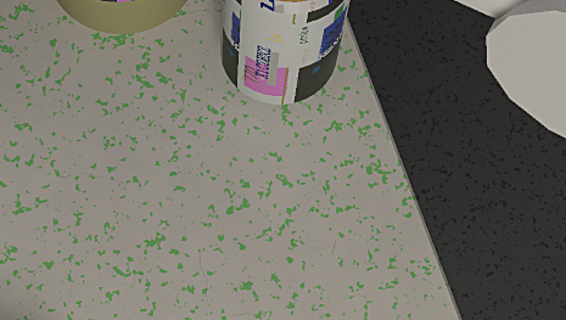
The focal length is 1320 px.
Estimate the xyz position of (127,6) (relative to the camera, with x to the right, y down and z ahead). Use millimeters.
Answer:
(-86, -84, 725)

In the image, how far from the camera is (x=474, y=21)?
150.1 cm

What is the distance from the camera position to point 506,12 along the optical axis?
389mm

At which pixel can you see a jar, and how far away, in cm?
[281,7], 63.5 cm

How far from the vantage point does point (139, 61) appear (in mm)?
751

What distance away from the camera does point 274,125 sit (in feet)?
2.43

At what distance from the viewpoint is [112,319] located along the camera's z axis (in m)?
0.70

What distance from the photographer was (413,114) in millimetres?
1457

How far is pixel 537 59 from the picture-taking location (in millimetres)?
396

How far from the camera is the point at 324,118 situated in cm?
74.4
